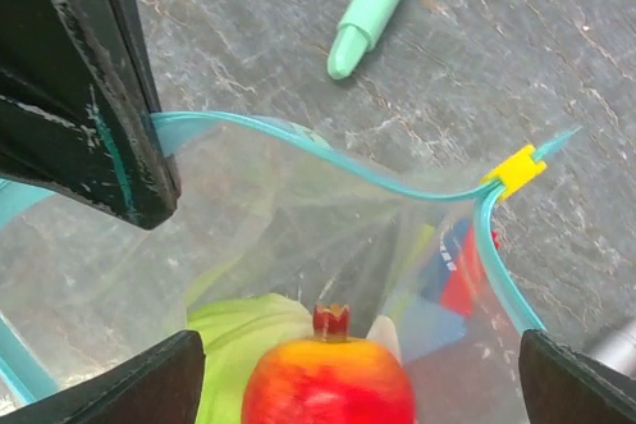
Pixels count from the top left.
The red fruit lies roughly 0.07 m from the fingertips.
